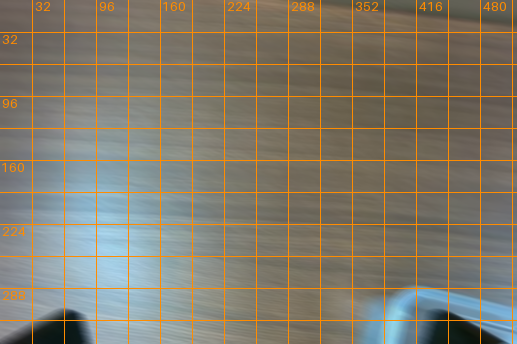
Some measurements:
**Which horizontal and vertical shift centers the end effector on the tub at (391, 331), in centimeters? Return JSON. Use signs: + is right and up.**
{"right_cm": 8.2, "up_cm": -9.8}

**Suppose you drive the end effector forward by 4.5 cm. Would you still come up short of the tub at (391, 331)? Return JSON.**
{"answer": true}

